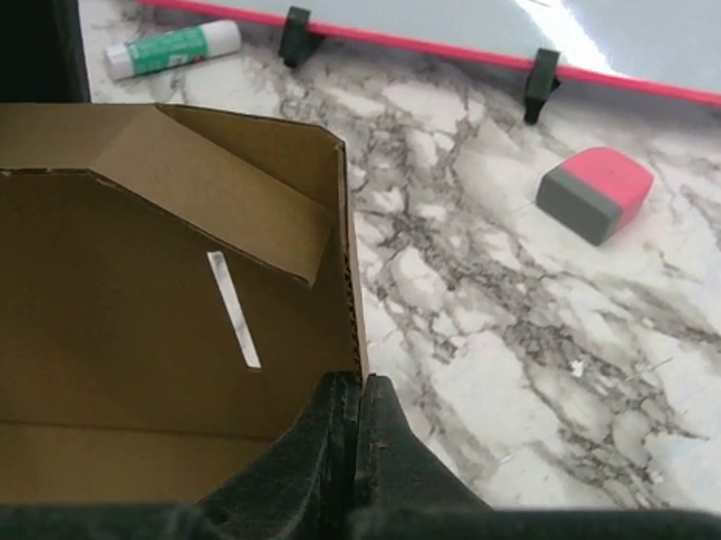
Bucketing x into two bins where bin 0 is the right half, which does the pink eraser fall in, column 0 or column 1?

column 0

To look directly at the pink eraser, should a person sharing the camera's viewpoint turn left or right?

right

Were the photo reflected across its vertical midline, where would the box at [197, 203] end up, left or right?

right

